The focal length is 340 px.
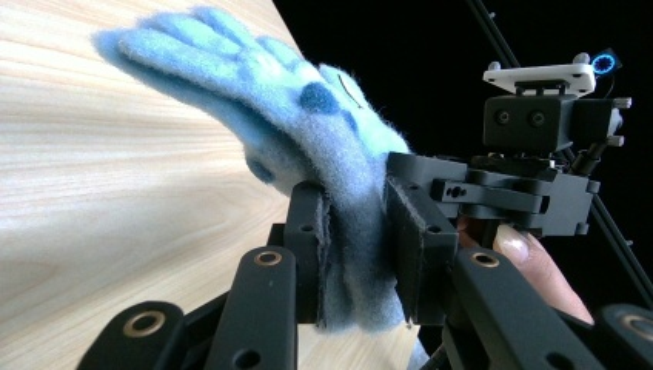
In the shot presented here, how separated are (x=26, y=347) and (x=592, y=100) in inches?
11.35

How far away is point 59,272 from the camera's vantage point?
0.159 meters

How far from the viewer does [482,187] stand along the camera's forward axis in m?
0.139

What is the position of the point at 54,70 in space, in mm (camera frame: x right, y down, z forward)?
(-166, -70, 203)

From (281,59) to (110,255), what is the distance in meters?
0.153

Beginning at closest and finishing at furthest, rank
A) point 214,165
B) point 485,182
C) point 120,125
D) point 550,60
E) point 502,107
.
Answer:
point 485,182, point 502,107, point 120,125, point 214,165, point 550,60

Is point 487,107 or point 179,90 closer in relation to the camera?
point 179,90

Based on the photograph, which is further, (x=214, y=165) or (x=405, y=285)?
(x=214, y=165)

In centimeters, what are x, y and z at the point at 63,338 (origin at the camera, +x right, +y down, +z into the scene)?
(-11.8, 6.9, 14.9)

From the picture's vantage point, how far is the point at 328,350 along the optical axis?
284 mm

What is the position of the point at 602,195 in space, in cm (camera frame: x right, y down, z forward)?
(85.8, 3.0, 102.9)

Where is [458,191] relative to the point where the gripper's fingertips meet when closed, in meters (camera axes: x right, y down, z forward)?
(0.045, -0.005, 0.024)

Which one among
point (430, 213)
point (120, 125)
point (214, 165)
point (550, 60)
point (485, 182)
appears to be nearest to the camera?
point (430, 213)

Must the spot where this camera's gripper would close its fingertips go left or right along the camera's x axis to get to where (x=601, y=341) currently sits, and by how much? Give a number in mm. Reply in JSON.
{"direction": "right", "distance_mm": 31}

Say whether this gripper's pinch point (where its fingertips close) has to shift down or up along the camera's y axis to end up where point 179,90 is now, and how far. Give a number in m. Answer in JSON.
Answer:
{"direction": "up", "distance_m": 0.034}

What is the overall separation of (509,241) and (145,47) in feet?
0.550

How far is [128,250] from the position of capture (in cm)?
19.0

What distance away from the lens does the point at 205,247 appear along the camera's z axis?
0.233 m

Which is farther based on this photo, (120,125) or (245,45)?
(120,125)

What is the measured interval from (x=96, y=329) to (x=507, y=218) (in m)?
0.200

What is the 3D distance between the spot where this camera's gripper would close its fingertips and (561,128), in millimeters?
136

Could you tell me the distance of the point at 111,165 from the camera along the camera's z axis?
0.204 m

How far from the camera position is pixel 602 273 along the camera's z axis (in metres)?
1.048

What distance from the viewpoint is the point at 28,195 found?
0.163 m

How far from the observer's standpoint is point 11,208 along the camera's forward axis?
155mm

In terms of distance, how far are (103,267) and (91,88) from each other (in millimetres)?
120

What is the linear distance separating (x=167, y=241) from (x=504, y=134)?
0.717 feet
